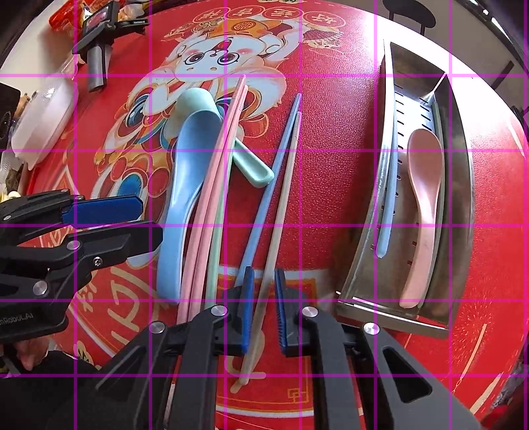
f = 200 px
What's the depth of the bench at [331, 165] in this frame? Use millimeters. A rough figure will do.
150 mm
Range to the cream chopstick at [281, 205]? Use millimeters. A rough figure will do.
143 mm
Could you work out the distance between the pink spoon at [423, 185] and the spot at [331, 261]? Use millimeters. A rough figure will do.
101 mm
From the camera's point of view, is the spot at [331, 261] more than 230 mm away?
No
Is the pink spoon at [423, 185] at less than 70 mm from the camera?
No
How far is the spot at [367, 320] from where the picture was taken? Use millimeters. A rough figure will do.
89 mm
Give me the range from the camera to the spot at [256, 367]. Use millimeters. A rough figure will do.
126 mm
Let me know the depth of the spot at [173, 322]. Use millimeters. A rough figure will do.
139 mm
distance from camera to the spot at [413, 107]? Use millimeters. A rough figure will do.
153 mm
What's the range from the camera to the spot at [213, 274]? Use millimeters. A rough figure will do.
136 mm
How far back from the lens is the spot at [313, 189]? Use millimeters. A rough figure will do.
148 mm
